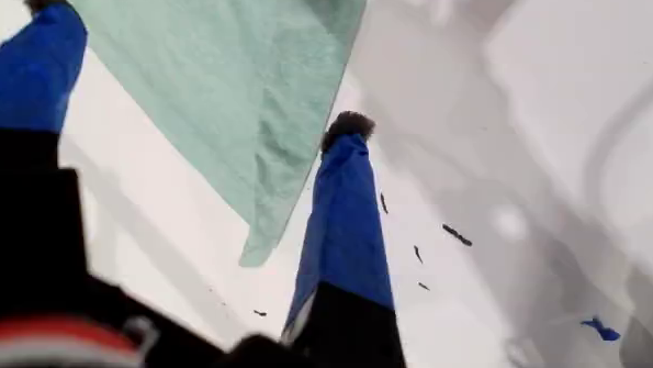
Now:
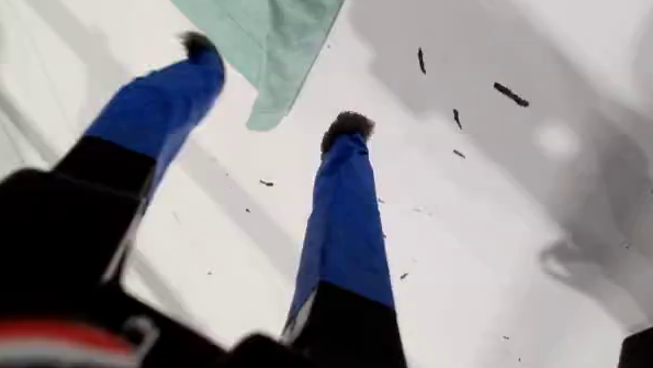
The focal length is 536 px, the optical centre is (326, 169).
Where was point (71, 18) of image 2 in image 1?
[91, 163]
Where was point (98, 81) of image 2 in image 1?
[109, 217]
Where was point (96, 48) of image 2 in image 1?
[110, 189]
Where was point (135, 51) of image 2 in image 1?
[145, 192]
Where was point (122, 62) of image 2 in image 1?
[134, 202]
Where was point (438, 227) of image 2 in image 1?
[410, 354]
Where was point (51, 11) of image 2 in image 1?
[72, 157]
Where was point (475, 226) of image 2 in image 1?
[442, 353]
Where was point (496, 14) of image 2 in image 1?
[442, 179]
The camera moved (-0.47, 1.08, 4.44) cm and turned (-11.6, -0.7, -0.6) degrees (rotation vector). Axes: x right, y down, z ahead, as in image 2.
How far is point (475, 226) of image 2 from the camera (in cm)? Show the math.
Same point in image 1: (442, 353)
Lens distortion: small
Without the rotation = (442, 353) rotated by (11.6, 0.7, 0.6) degrees = (442, 240)
Shift in x = 442 - 475 = -33 px
Pixels from centre = 442 - 326 = 116 px
Depth = (focal length · move right - pixels from centre · move ahead) / shift = (536 · (-0.47) - 116 · 4.44) / (-33) = (-251.92 - 515.04) / (-33) = -766.96 / (-33) = 23.2 cm
